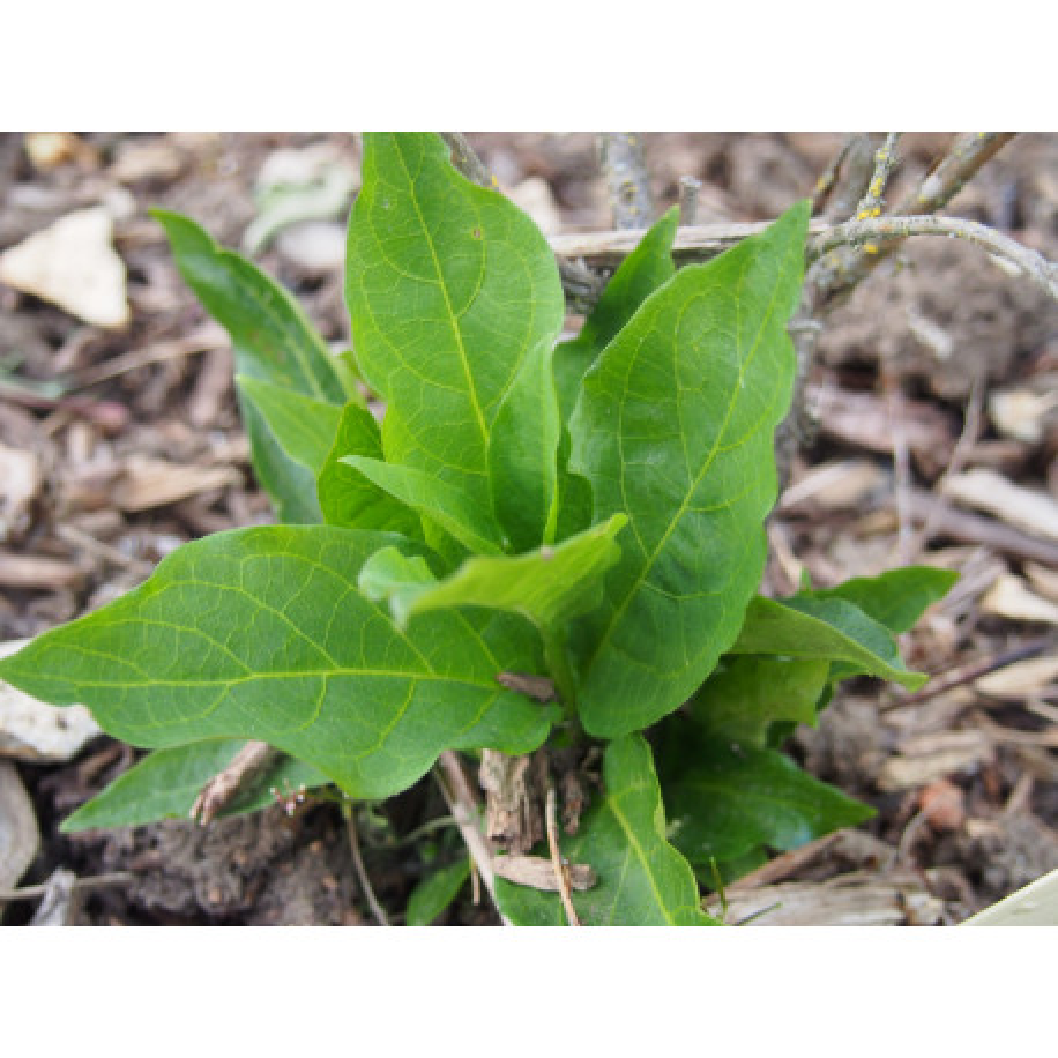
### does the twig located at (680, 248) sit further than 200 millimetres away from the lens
Yep

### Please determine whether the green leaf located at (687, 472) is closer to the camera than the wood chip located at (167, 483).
Yep

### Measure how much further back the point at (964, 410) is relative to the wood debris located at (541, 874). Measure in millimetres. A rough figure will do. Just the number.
133

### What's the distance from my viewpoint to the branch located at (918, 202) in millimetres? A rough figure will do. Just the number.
319

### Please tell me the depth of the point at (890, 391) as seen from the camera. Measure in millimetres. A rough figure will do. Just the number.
433

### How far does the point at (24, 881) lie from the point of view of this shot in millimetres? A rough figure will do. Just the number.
338

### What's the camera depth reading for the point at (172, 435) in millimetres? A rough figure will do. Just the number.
432

